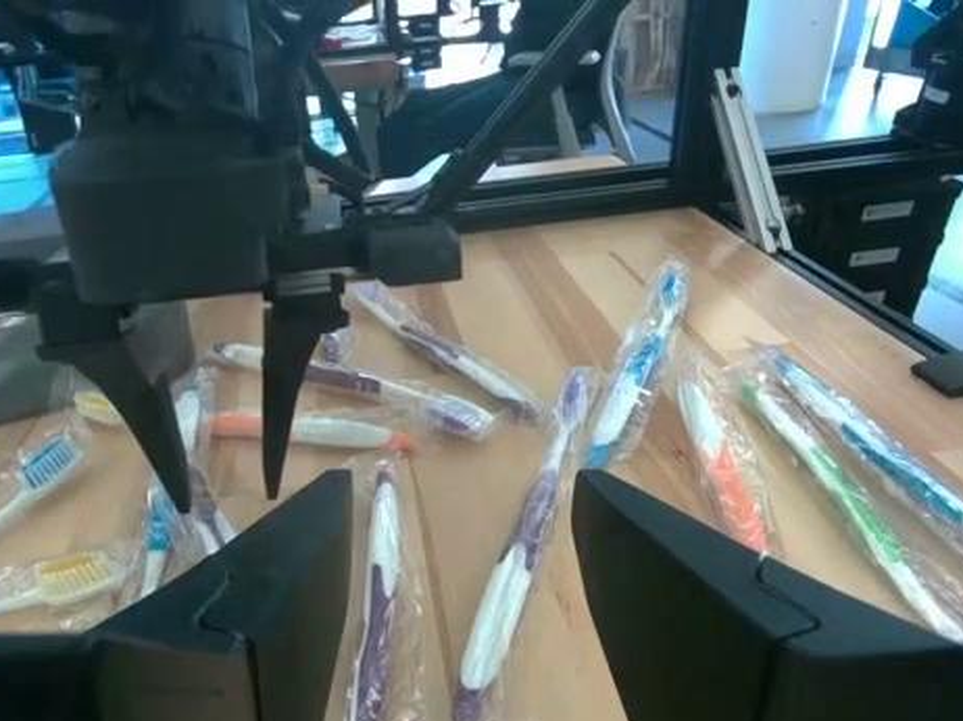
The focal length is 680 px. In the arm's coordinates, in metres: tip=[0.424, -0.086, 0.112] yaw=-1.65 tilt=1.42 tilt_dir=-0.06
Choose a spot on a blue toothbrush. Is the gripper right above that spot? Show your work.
Blue toothbrush: at (48, 467)
Where the gripper would land: below the picture
Offset right in the picture: about -0.195 m
Offset up in the picture: about 0.173 m
Picture right, in the arm's axes = (cos(yaw), sin(yaw)) = (cos(-1.65), sin(-1.65)) = (-0.079, -0.997)
Picture up, in the arm's axes = (-sin(yaw), cos(yaw)) = (0.997, -0.079)
Move = offset right * picture right + offset up * picture up = -0.195 * (-0.079, -0.997) + 0.173 * (0.997, -0.079) = (0.188, 0.181) m
New position = tip + move = (0.424, -0.086) + (0.188, 0.181) = (0.612, 0.095) m
Distance to move = sqrt(0.188^2 + 0.181^2) = 0.261 m
Lined up (within 0.02 m)? 0.261 >= 0.02, so no
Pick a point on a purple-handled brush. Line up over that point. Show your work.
Purple-handled brush: at (513, 574)
Where the gripper would land: below the picture
Offset right in the picture: about 0.015 m
Offset up in the picture: about 0.096 m
Picture right, in the arm's axes = (cos(yaw), sin(yaw)) = (cos(-1.65), sin(-1.65)) = (-0.079, -0.997)
Picture up, in the arm's axes = (-sin(yaw), cos(yaw)) = (0.997, -0.079)
Move = offset right * picture right + offset up * picture up = 0.015 * (-0.079, -0.997) + 0.096 * (0.997, -0.079) = (0.095, -0.023) m
New position = tip + move = (0.424, -0.086) + (0.095, -0.023) = (0.519, -0.109) m
Distance to move = sqrt(0.095^2 + (-0.023)^2) = 0.098 m
Lined up before the move (within 0.02 m)? 0.098 >= 0.02, so no
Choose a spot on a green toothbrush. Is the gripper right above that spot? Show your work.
Green toothbrush: at (841, 486)
Where the gripper would land: below the picture
Offset right in the picture: about 0.149 m
Offset up in the picture: about 0.127 m
Picture right, in the arm's axes = (cos(yaw), sin(yaw)) = (cos(-1.65), sin(-1.65)) = (-0.079, -0.997)
Picture up, in the arm's axes = (-sin(yaw), cos(yaw)) = (0.997, -0.079)
Move = offset right * picture right + offset up * picture up = 0.149 * (-0.079, -0.997) + 0.127 * (0.997, -0.079) = (0.115, -0.159) m
New position = tip + move = (0.424, -0.086) + (0.115, -0.159) = (0.539, -0.245) m
Distance to move = sqrt(0.115^2 + (-0.159)^2) = 0.196 m
Lined up (within 0.02 m)? 0.196 >= 0.02, so no
